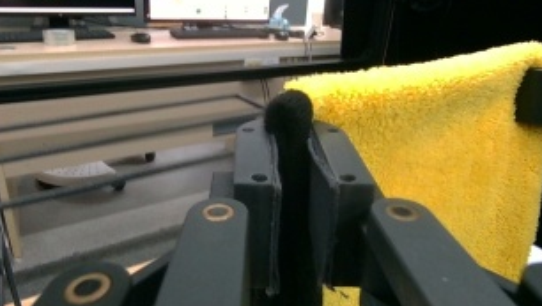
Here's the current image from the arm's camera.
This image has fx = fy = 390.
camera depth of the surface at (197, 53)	4.6 feet
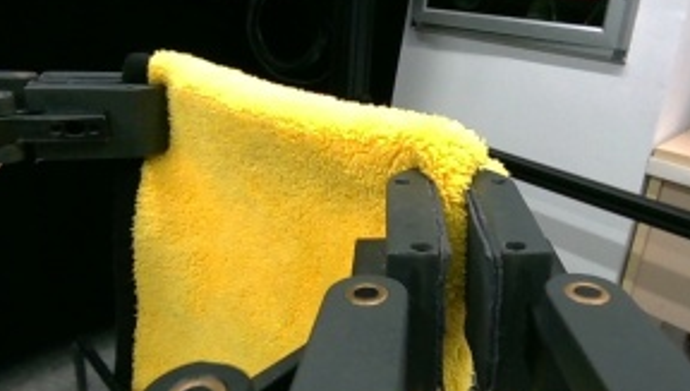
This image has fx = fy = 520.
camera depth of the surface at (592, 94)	3.8 feet
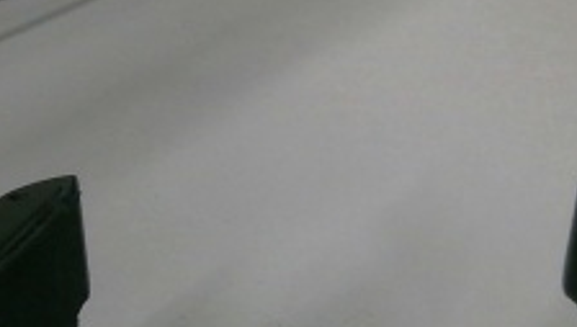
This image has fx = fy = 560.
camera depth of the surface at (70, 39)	0.6 feet
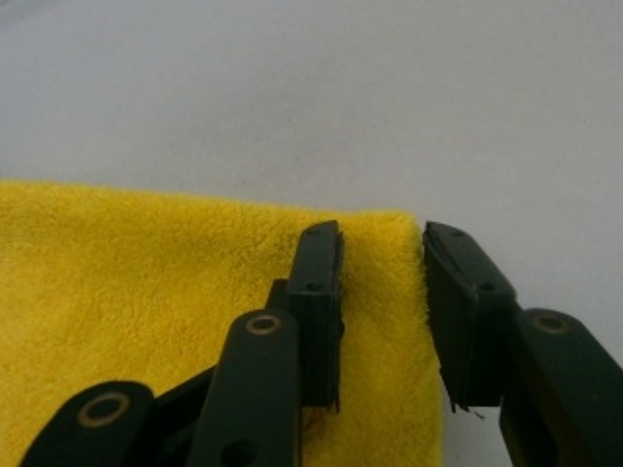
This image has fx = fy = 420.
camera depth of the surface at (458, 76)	0.5 feet
